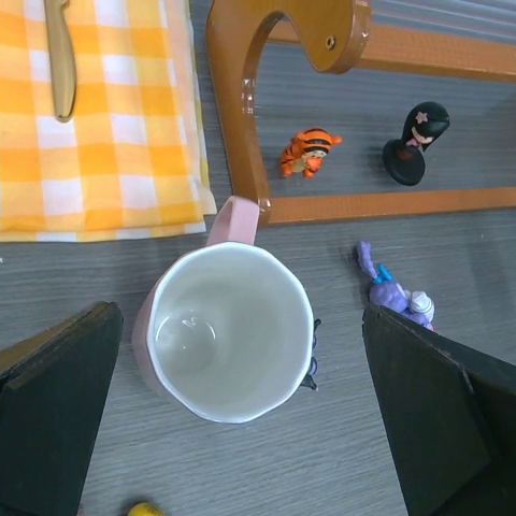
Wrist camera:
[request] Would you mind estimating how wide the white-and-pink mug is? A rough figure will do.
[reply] about 3 inches
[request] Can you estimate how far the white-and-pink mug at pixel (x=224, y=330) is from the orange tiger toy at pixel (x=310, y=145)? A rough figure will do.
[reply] about 6 inches
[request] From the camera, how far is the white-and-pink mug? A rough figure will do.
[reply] about 11 inches
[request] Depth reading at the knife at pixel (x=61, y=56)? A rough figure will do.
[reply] about 12 inches
